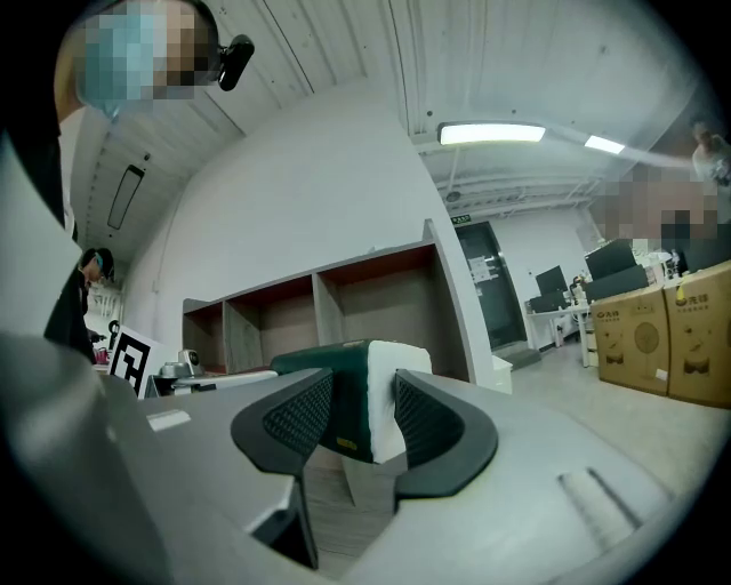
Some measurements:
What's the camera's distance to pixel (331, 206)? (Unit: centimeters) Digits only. 54.5
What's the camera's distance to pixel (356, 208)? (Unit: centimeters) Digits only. 52.0
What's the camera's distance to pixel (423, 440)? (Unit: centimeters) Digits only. 7.2
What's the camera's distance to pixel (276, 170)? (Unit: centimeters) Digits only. 68.8
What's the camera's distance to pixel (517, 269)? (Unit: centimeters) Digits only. 255.7
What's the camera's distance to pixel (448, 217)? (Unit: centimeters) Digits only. 44.6
